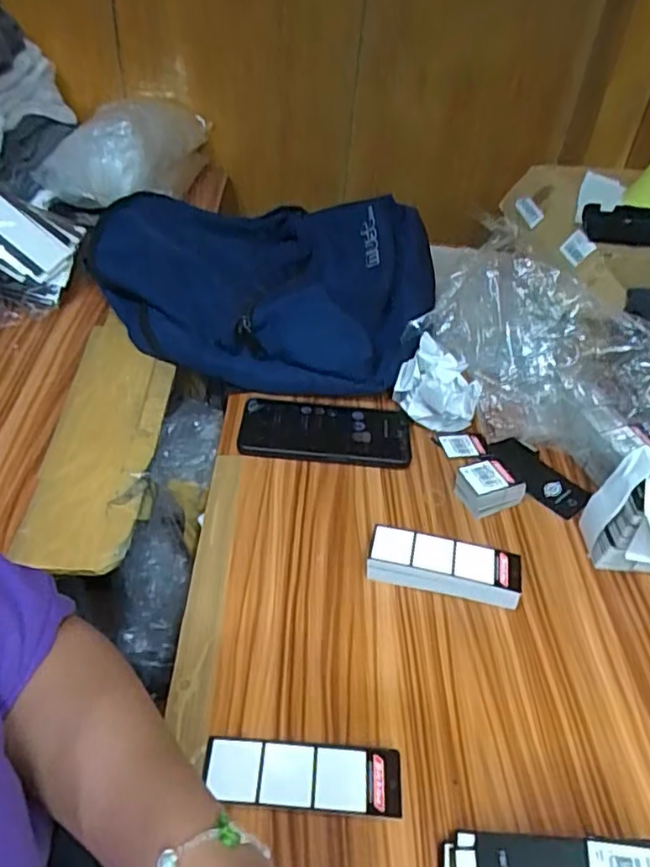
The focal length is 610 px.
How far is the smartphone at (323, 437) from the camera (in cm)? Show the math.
Opposite edges: (239, 425), (410, 440)
Actual span parallel to the image plane ≈ 17.4 cm
Apparent span = √((410 - 239)² + (440 - 425)²) = 172 px
Depth = focal length · actual span / apparent span = 610 · 17.4 / 172 = 61.7 cm
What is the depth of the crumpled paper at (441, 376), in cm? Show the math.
Opposite edges: (402, 364), (471, 425)
Actual span parallel to the image plane ≈ 9.4 cm
Apparent span = √((471 - 402)² + (425 - 364)²) = 92 px
Depth = focal length · actual span / apparent span = 610 · 9.4 / 92 = 62.3 cm
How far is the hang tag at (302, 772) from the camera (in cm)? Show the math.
Opposite edges: (202, 769), (401, 783)
Actual span parallel to the image plane ≈ 12.1 cm
Apparent span = √((401 - 202)² + (783 - 769)²) = 199 px
Depth = focal length · actual span / apparent span = 610 · 12.1 / 199 = 37.1 cm
